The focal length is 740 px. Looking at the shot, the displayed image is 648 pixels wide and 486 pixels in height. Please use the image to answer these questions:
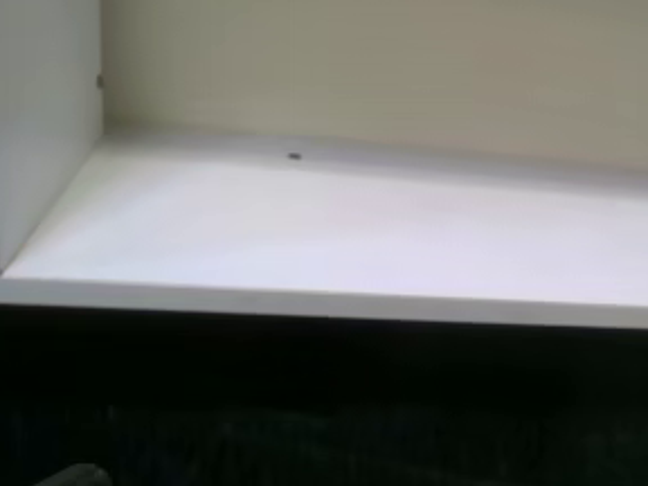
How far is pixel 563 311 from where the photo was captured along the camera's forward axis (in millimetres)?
332

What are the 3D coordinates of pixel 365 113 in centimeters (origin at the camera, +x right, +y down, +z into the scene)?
(3.0, -8.7, 50.4)

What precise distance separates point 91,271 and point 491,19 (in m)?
0.297

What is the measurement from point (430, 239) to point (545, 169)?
0.530 ft

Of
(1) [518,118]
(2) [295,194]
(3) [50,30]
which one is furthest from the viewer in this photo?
(1) [518,118]

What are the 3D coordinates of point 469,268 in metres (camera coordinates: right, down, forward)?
(0.071, 0.013, 0.354)

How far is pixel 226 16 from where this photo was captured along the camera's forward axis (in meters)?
0.477

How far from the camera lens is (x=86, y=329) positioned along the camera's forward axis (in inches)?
17.87

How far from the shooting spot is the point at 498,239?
38.8cm

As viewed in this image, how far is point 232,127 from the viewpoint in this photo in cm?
51.0

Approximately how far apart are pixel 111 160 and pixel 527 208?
240 millimetres

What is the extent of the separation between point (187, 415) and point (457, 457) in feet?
0.449

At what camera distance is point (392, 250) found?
367 mm

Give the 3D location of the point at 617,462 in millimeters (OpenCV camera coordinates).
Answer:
(152, 114, 359)

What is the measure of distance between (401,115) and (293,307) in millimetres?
221

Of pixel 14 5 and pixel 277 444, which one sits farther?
pixel 277 444

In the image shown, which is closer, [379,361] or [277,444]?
[277,444]

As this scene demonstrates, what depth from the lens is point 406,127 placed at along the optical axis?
50.9cm

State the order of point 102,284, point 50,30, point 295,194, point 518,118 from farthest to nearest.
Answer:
1. point 518,118
2. point 295,194
3. point 50,30
4. point 102,284

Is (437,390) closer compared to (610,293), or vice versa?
(610,293)

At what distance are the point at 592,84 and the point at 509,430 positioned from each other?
0.255 metres

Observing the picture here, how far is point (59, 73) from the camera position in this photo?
1.267ft

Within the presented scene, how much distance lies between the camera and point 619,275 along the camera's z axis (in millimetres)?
359
